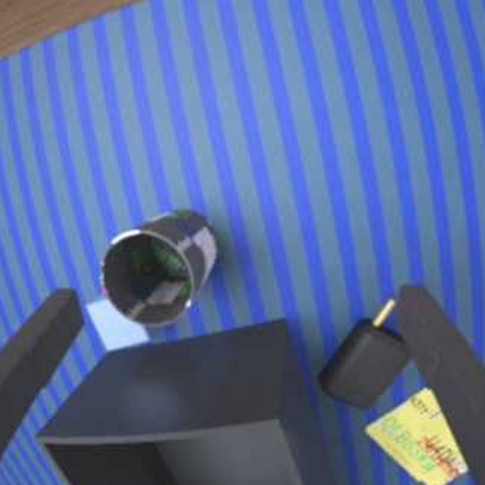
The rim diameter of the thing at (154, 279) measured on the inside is 3.6 centimetres.
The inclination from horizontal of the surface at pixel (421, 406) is 0 deg.
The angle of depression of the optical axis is 74 deg.
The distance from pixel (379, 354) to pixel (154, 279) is 11.2 centimetres.
